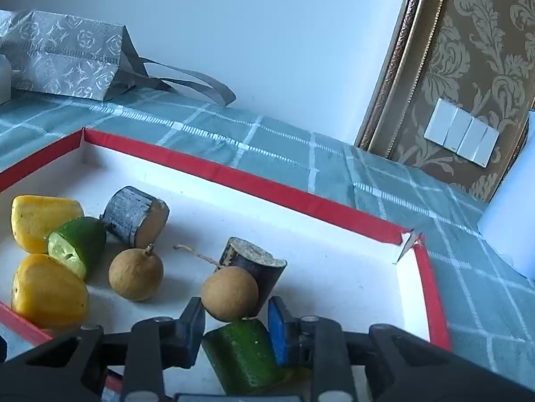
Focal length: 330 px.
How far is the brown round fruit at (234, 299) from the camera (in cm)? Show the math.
Physical size ≈ 2.3 cm
Edges: (213, 273), (247, 315)
Size in the image = √((247 − 213)² + (315 − 273)²) = 54 px
Depth = focal length × physical size / size in the image = 330 × 2.3 / 54 = 14.1 cm
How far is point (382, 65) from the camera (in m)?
0.529
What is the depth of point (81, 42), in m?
0.393
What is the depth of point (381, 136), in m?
0.592
